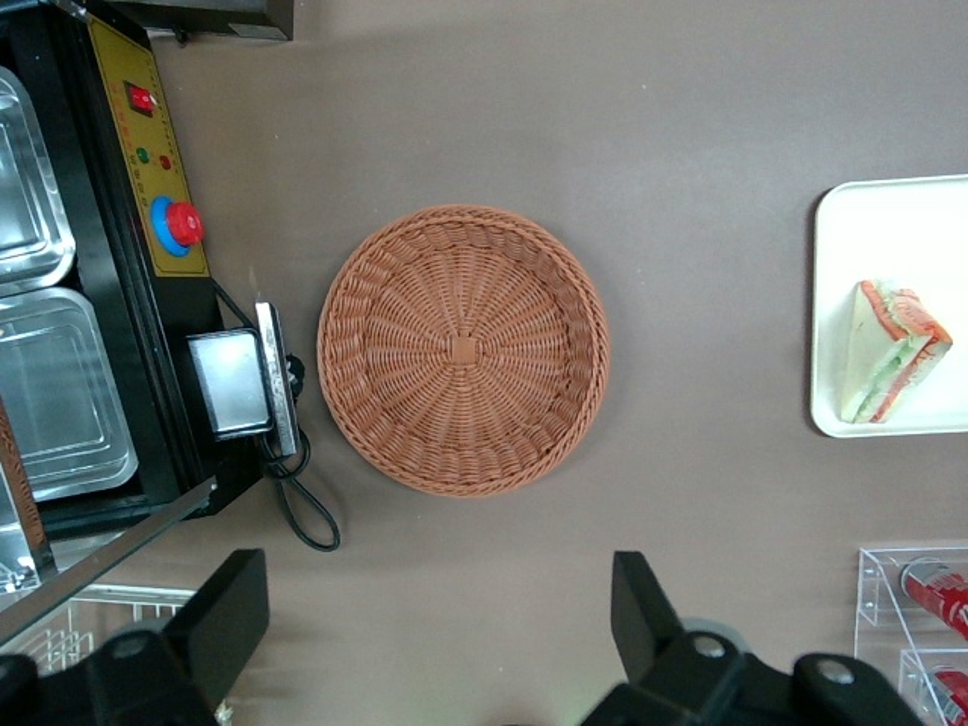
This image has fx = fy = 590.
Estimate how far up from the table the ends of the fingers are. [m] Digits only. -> 0.479
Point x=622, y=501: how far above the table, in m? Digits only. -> 0.000
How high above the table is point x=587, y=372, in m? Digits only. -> 0.047
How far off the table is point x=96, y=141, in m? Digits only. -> 0.129
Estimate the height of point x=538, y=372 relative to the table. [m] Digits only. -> 0.016
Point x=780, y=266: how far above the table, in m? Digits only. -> 0.000
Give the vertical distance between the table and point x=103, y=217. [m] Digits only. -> 0.133
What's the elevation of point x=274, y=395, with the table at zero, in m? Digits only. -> 0.080
